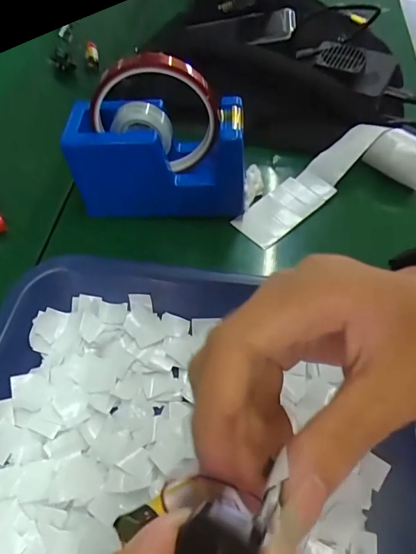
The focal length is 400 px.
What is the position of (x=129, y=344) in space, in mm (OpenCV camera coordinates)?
(-52, 44, 264)

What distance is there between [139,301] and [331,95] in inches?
10.14

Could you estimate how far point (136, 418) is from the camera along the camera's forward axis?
0.24 metres

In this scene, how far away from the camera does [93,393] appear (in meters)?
0.25

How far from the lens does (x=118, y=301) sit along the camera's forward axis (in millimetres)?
275

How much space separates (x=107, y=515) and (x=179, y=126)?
12.69 inches

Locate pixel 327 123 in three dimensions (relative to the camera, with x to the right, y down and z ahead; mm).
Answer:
(110, -142, 368)

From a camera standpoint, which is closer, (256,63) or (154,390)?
(154,390)

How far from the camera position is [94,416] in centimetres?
23.5

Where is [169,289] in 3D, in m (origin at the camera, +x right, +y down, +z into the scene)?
(-0.026, 0.008, 0.270)

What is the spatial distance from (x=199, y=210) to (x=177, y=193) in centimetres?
2.4

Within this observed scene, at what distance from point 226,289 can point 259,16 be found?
12.11 inches

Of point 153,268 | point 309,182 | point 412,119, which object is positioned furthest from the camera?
point 412,119

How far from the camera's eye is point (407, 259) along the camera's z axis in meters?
0.21

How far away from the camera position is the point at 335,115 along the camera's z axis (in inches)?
14.54

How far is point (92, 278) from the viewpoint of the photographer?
26.9 cm

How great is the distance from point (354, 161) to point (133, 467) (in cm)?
29.6

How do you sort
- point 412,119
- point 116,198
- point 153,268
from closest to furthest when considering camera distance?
point 153,268
point 116,198
point 412,119

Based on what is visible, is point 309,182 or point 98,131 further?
point 309,182

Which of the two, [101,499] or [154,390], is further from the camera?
[154,390]

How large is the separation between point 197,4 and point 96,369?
519 mm

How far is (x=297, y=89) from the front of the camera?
0.36m

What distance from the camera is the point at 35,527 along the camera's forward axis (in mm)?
201
